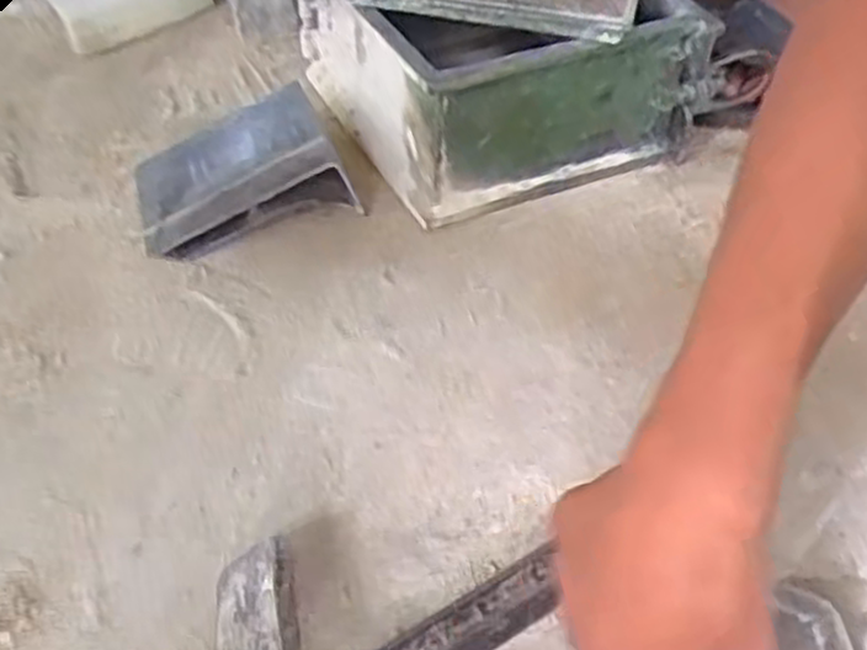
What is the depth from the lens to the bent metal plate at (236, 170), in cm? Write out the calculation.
Edge pixels: (138, 205), (339, 152)
Real size parallel to the image plane ≈ 14.6 cm
Size in the image = √((339 − 138)² + (205 − 152)²) = 208 px
Focal length ≈ 910 px
Depth = focal length × real size / size in the image = 910 × 14.6 / 208 = 63.9 cm
